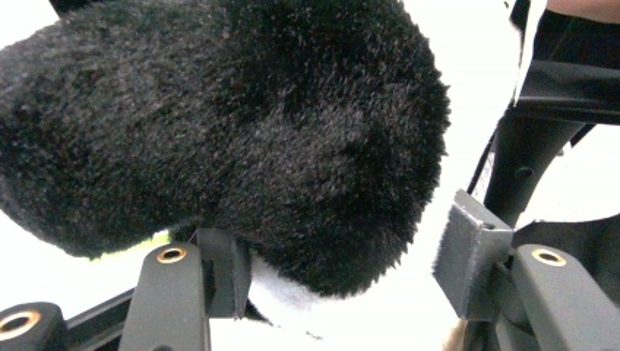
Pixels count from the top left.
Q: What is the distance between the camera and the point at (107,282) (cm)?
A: 25.0
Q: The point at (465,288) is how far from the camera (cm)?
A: 7.6
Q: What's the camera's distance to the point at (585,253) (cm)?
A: 32.5
